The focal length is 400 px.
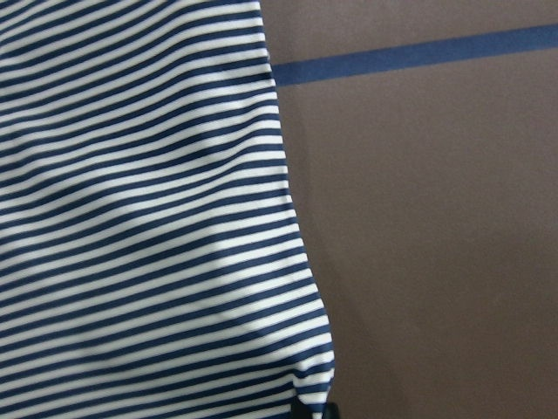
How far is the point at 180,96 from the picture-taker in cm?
17.6

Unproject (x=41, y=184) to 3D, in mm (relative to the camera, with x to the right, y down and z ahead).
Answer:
(-106, -10, 179)

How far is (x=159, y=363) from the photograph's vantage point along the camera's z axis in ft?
0.527

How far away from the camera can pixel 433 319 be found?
16.7cm

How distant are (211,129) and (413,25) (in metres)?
0.100

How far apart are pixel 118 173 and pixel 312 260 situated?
9.3 cm

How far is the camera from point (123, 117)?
181mm

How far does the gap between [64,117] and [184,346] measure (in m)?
0.116

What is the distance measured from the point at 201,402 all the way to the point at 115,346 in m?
0.042

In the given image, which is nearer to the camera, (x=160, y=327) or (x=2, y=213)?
(x=160, y=327)

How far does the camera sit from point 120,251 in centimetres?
17.1

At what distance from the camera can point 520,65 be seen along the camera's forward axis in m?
0.172

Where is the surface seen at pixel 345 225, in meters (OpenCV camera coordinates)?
(0.028, 0.007, 0.172)

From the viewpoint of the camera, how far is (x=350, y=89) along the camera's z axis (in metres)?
0.176

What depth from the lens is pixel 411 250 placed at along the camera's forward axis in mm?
170

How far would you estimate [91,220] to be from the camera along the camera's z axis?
0.574ft

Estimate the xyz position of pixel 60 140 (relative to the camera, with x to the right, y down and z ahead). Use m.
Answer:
(-0.099, -0.031, 0.181)

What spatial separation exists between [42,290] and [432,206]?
17.2 cm

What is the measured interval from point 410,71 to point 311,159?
57 mm
